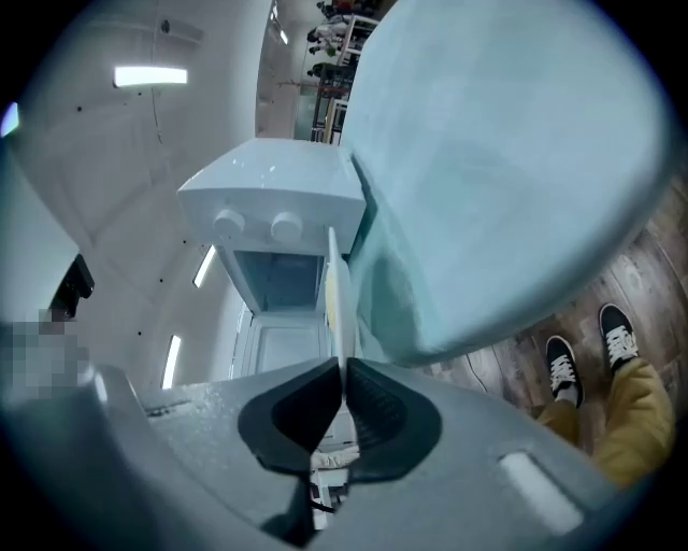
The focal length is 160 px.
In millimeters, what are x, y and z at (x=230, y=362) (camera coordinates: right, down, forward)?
(-2281, 1706, 2581)

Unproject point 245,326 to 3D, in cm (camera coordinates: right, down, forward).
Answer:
(-212.8, 107.8, 303.5)

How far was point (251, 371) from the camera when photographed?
1.210ft

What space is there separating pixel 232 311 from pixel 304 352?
3607 millimetres

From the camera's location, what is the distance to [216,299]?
122.46 inches

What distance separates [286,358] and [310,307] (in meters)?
0.178

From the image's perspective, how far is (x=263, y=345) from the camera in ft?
1.384

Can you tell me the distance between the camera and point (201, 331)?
8.727 feet

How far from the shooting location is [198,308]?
9.325 feet

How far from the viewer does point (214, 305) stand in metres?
3.035

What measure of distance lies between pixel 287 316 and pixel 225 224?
392 mm

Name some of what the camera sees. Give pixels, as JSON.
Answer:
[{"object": "plate", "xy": [335, 290]}]

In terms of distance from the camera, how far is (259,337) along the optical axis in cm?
43.2

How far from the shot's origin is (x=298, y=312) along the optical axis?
1.663 feet

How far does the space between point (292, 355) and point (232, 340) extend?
11.148 feet
